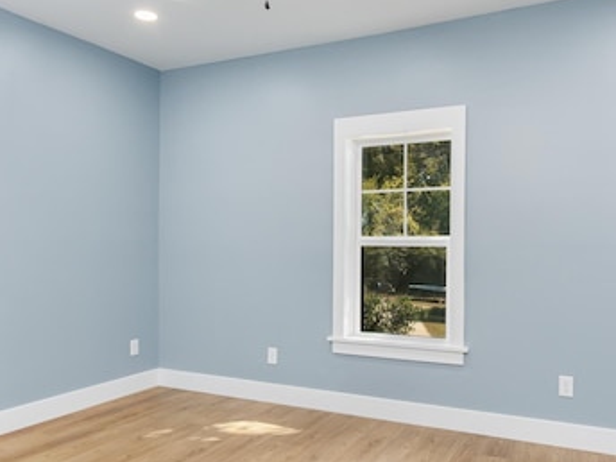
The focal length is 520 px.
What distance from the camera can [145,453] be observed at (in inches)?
123

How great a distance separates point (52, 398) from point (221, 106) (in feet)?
8.33

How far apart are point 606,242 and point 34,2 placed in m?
3.83

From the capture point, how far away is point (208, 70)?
14.9 feet

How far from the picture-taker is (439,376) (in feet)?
11.3

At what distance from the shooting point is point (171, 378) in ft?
15.1

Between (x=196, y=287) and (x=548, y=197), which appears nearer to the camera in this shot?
(x=548, y=197)

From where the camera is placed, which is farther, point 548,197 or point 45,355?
point 45,355

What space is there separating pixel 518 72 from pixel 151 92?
9.99 ft

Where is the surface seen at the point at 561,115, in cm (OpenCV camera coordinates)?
(158, -72, 312)

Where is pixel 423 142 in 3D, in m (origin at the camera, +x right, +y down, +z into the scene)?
(0.84, -0.63, 3.69)

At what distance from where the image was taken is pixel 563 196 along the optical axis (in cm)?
309

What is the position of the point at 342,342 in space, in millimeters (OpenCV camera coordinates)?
(271, 825, 3800)

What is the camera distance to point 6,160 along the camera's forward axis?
362cm

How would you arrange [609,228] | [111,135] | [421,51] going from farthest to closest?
[111,135] → [421,51] → [609,228]

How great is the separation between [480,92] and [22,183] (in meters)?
3.11

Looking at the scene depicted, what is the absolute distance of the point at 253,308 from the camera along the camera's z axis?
424 cm

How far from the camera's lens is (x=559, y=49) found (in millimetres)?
3137

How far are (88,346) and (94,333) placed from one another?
10 centimetres

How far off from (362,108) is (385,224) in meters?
0.87

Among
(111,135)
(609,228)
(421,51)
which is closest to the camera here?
(609,228)

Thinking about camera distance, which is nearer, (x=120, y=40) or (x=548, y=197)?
(x=548, y=197)

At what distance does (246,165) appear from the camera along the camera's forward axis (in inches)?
170
